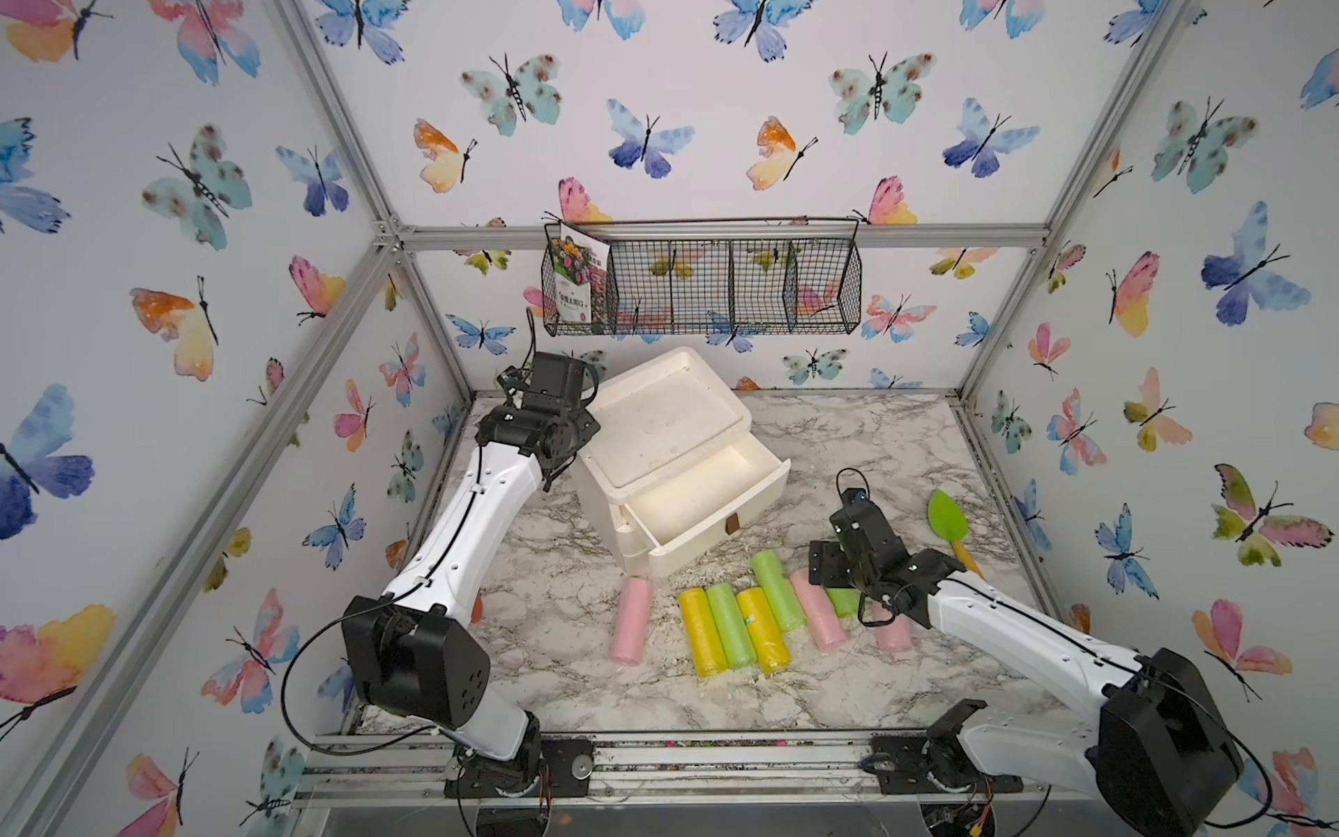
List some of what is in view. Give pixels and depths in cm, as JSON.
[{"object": "aluminium base rail", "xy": [879, 773], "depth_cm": 74.3}, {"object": "white drawer cabinet", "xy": [672, 455], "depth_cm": 81.2}]
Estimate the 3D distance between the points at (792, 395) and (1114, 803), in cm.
90.1
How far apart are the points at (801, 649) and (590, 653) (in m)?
0.35
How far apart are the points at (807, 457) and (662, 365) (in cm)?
40.2
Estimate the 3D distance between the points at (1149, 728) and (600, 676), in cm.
67.6
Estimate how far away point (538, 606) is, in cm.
91.0
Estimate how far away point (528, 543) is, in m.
0.99
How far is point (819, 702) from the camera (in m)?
0.82
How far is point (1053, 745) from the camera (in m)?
0.52
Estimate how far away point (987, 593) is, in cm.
55.0
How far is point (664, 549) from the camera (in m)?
0.73
